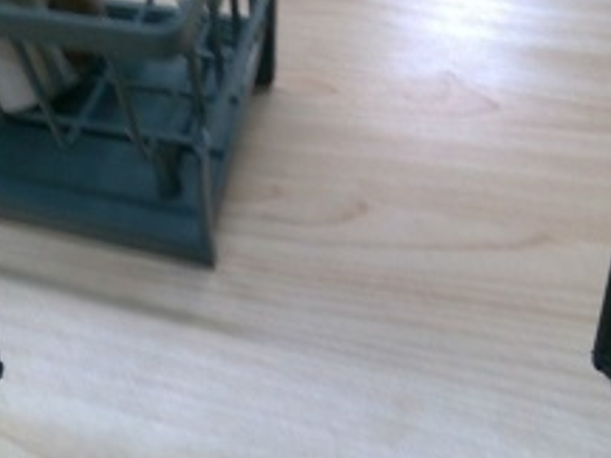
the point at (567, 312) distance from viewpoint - 21.5 centimetres
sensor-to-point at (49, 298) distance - 21.1 centimetres
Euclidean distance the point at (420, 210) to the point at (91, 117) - 12.7 centimetres
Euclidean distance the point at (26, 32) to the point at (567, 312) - 18.7 centimetres
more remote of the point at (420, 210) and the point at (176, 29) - The point at (420, 210)
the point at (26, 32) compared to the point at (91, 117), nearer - The point at (26, 32)
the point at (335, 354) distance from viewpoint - 20.4 centimetres
